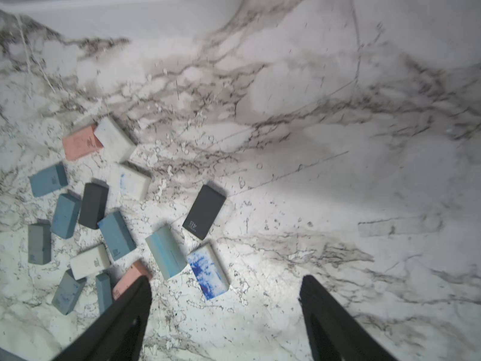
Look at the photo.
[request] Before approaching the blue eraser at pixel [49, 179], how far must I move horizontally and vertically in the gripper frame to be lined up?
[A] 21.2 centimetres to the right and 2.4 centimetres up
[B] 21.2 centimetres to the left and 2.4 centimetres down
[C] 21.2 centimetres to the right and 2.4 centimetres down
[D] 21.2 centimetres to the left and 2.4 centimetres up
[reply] B
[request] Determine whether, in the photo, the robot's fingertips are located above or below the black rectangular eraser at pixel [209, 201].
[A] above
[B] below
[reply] B
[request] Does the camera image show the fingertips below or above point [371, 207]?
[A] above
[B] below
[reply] B
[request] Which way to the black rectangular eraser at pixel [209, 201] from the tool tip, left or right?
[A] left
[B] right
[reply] A
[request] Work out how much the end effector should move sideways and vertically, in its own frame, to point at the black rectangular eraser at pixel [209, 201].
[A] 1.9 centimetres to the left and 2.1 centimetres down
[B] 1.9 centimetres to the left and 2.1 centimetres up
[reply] A
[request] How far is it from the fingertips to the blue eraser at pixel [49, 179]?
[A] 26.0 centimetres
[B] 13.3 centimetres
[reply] A
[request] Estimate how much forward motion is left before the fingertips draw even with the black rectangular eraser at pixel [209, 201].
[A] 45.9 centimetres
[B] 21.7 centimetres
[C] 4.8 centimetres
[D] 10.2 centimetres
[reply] D
